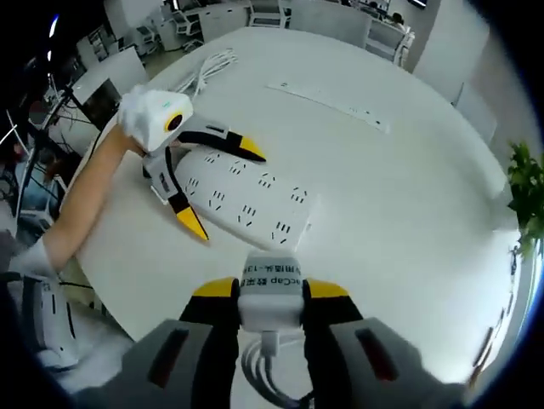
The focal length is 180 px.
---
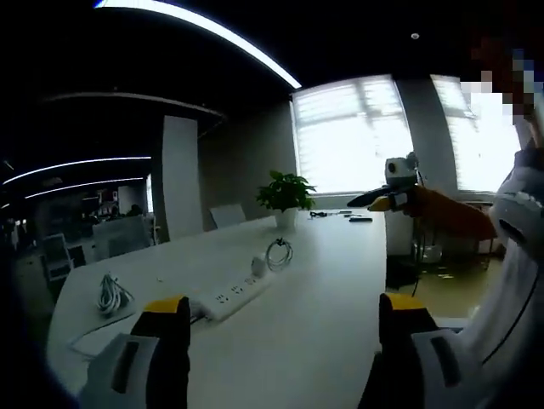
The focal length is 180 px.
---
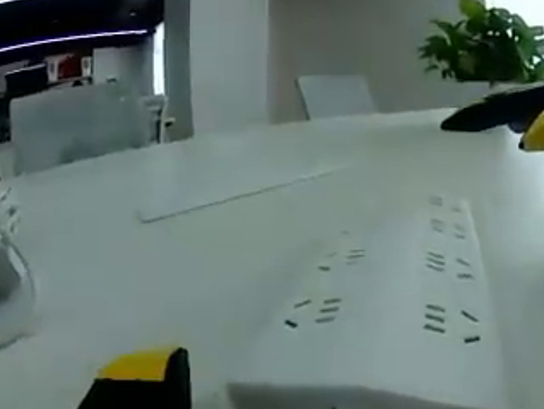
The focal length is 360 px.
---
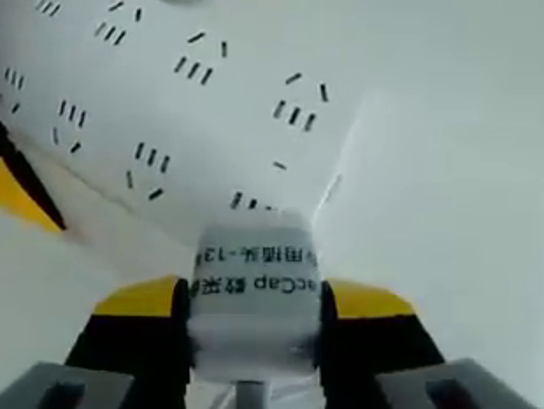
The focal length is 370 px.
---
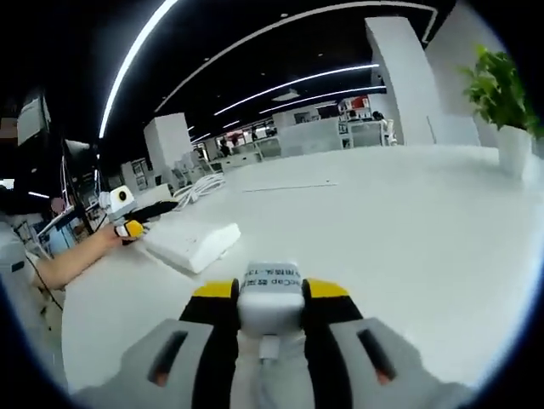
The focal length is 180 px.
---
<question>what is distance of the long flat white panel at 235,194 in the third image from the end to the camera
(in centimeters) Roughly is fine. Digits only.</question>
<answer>39</answer>
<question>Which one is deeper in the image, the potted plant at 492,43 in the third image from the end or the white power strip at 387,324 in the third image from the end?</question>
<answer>potted plant</answer>
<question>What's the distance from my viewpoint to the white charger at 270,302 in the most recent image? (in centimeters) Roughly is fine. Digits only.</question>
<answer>8</answer>
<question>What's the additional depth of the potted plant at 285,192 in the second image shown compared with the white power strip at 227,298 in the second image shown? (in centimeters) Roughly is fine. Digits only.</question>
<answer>76</answer>
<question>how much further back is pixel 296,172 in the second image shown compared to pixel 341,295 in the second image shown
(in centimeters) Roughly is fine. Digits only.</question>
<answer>232</answer>
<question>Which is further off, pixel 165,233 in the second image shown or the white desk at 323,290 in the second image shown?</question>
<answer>pixel 165,233 in the second image shown</answer>
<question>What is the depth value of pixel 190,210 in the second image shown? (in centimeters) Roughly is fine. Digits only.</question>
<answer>282</answer>
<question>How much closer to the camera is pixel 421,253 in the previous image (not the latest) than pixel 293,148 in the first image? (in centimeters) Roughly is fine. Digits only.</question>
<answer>11</answer>
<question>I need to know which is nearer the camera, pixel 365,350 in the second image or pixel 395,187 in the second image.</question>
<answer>pixel 365,350 in the second image</answer>
